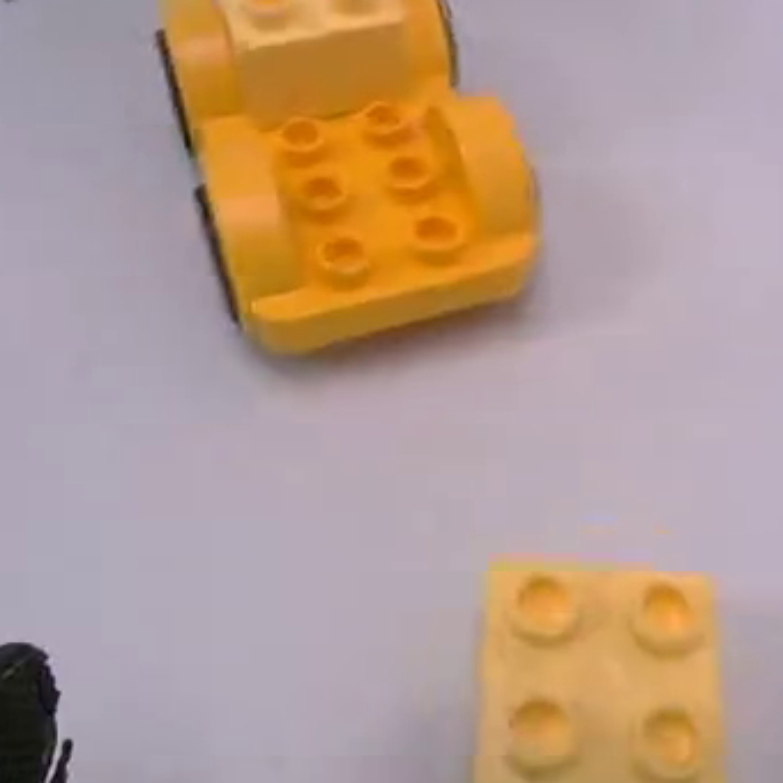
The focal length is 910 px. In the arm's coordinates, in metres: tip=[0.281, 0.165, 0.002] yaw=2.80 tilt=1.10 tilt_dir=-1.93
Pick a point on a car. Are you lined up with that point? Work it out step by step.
Car: pixel (390, 224)
Going straight down, the gripper lands at: (473, 740)
Gap right in the picture ≈ -0.015 m
Gap up in the picture ≈ 0.090 m
Picture right, in the arm's axes = (cos(yaw), sin(yaw)) = (cos(2.80), sin(2.80)) = (-0.942, 0.335)
Picture up, in the arm's axes = (-sin(yaw), cos(yaw)) = (-0.335, -0.942)
Move = gap right · picture right + gap up · picture up = -0.015 · (-0.942, 0.335) + 0.090 · (-0.335, -0.942) = (-0.016, -0.090) m
Target = tip + move = (0.281, 0.165) + (-0.016, -0.090) = (0.265, 0.075) m
Length of the move = √((-0.016)² + (-0.090)²) = 0.091 m
Lined up (within 0.02 m)? 0.091 ≥ 0.02, so no
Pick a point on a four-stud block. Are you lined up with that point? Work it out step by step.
Four-stud block: pixel (602, 765)
Going straight down, the gripper lands at: (473, 740)
Gap right in the picture ≈ 0.016 m
Gap up in the picture ≈ -0.003 m
Picture right, in the arm's axes = (cos(yaw), sin(yaw)) = (cos(2.80), sin(2.80)) = (-0.942, 0.335)
Picture up, in the arm's axes = (-sin(yaw), cos(yaw)) = (-0.335, -0.942)
Move = gap right · picture right + gap up · picture up = 0.016 · (-0.942, 0.335) + (-0.003) · (-0.335, -0.942) = (-0.014, 0.008) m
Target = tip + move = (0.281, 0.165) + (-0.014, 0.008) = (0.267, 0.173) m
Length of the move = √((-0.014)² + 0.008²) = 0.016 m
Lined up (within 0.02 m)? 0.016 < 0.02, so yes
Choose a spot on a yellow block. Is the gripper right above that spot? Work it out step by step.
Yellow block: pixel (307, 21)
Going straight down, the gripper lands at: (473, 740)
Gap right in the picture ≈ -0.032 m
Gap up in the picture ≈ 0.125 m
Picture right, in the arm's axes = (cos(yaw), sin(yaw)) = (cos(2.80), sin(2.80)) = (-0.942, 0.335)
Picture up, in the arm's axes = (-sin(yaw), cos(yaw)) = (-0.335, -0.942)
Move = gap right · picture right + gap up · picture up = -0.032 · (-0.942, 0.335) + 0.125 · (-0.335, -0.942) = (-0.012, -0.128) m
Target = tip + move = (0.281, 0.165) + (-0.012, -0.128) = (0.269, 0.037) m
Length of the move = √((-0.012)² + (-0.128)²) = 0.129 m
Lined up (within 0.02 m)? 0.129 ≥ 0.02, so no
